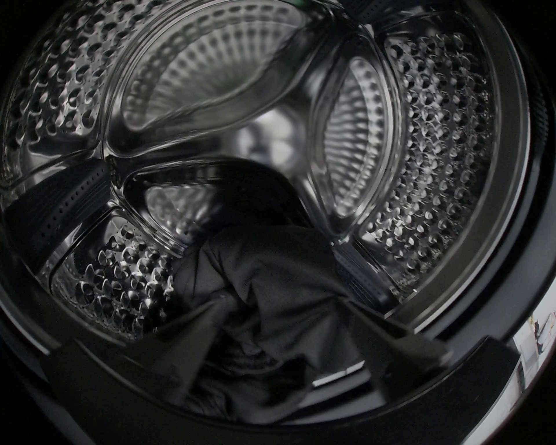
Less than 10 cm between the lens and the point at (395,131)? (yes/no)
no
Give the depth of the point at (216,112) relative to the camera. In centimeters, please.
The camera is 14.5 cm from the point at (216,112).
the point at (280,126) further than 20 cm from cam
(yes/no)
no
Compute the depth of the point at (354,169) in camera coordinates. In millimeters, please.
Approximately 299 mm.
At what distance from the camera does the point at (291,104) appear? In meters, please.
Close to 0.151 m.
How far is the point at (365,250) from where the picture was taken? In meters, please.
The camera is 0.271 m from the point at (365,250).
